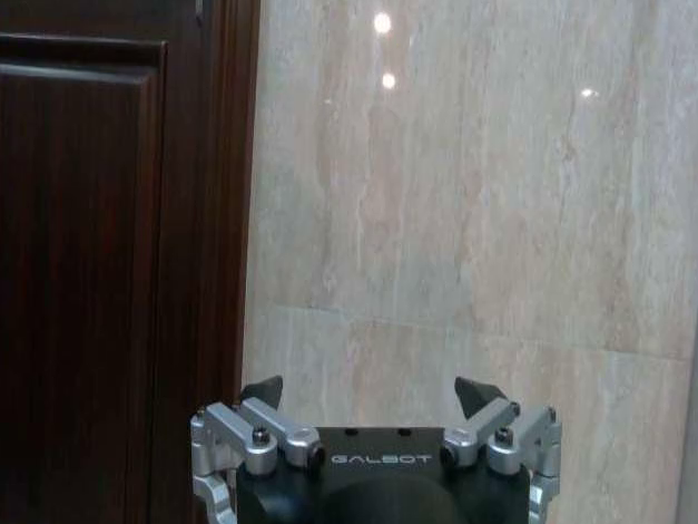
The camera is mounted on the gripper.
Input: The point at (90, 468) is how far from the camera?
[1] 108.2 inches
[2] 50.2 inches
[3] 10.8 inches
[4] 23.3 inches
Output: 4
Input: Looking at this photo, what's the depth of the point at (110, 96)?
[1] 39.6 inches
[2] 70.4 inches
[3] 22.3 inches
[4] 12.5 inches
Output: 3
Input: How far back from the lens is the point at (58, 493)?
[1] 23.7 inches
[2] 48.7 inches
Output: 1
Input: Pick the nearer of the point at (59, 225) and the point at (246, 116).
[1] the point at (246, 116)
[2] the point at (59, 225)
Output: 1
